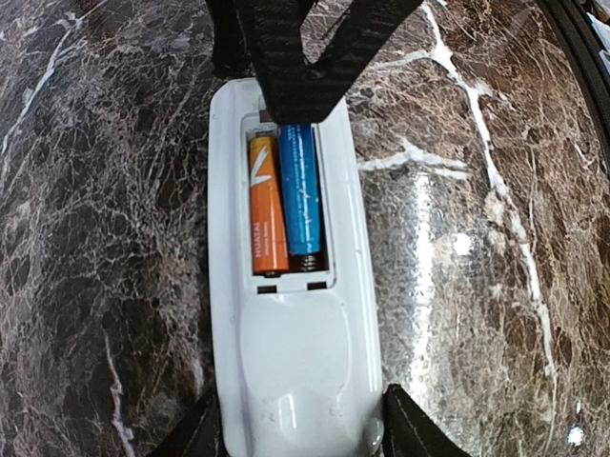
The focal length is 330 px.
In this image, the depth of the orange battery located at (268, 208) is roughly 9.4cm.
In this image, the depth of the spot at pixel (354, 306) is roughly 8.8cm.
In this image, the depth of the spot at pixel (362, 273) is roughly 9.2cm.
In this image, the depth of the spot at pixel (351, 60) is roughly 6.7cm.
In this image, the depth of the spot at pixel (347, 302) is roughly 8.8cm.
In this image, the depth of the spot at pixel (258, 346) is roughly 8.3cm.
